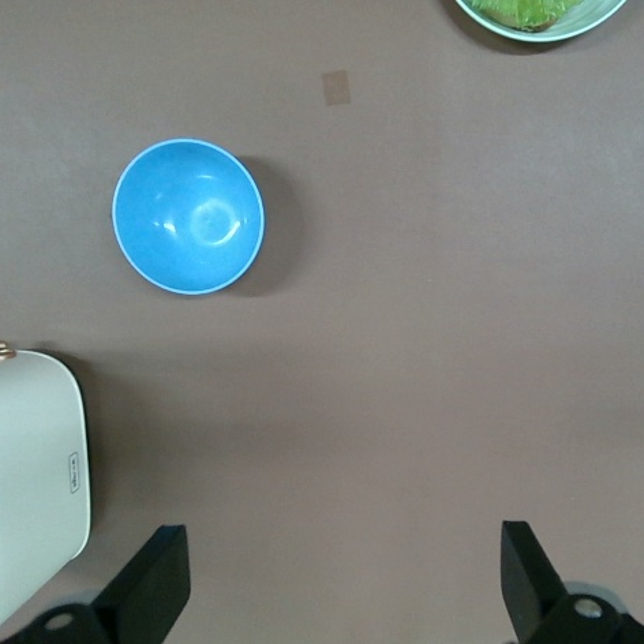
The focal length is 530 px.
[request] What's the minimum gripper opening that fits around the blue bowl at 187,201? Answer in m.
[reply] The blue bowl at 187,201: about 0.132 m.
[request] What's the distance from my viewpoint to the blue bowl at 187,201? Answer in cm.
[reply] The blue bowl at 187,201 sits about 50.6 cm away.
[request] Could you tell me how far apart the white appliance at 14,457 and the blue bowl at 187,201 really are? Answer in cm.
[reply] Straight line: 27.2 cm.
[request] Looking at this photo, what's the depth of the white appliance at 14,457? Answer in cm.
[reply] Roughly 44.8 cm.
